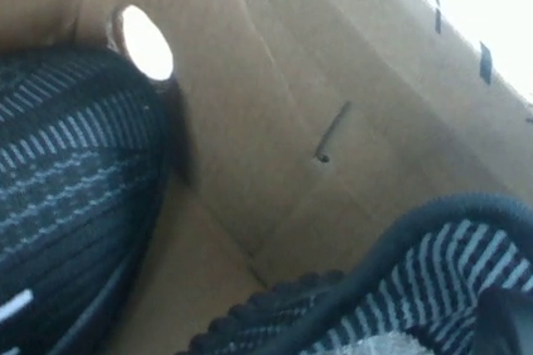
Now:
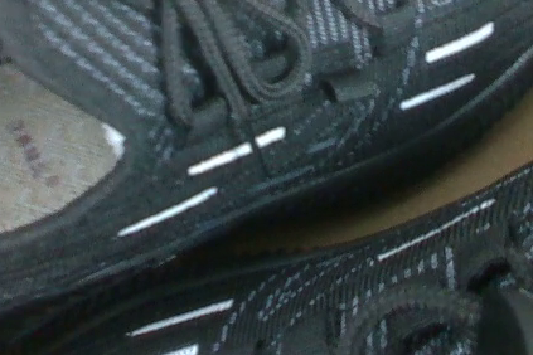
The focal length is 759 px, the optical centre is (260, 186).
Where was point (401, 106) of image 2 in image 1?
out of view
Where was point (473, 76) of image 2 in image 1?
[17, 350]
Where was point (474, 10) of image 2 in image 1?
out of view
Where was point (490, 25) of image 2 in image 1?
[27, 293]
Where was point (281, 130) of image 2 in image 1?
out of view
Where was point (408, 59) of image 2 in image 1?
out of view
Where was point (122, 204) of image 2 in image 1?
out of view
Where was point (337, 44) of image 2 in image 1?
out of view
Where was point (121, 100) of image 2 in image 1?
out of view
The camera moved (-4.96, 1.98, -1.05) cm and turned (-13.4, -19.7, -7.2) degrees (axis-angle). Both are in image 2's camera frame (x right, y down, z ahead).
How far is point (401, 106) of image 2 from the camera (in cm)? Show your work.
Match in image 1: out of view, so can't triangulate
Estimated depth ≈ 18.9 cm
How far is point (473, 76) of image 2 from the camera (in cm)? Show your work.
Match in image 1: (17, 350)
Lens distortion: small
Corrected for the turn = (17, 350) rotated by (13.4, 19.7, 7.2) degrees = (282, 152)
Parallax in x = 282 - 473 = -191 px
Pixels from centre = 282 - 260 = 22 px
Depth = (focal length × move right - pixels from centre × move ahead) / parallax = (759 × (-4.96) - 22 × (-1.05)) / (-191) = (-3764.64 - (-23.1)) / (-191) = -3741.54 / (-191) = 19.6 cm
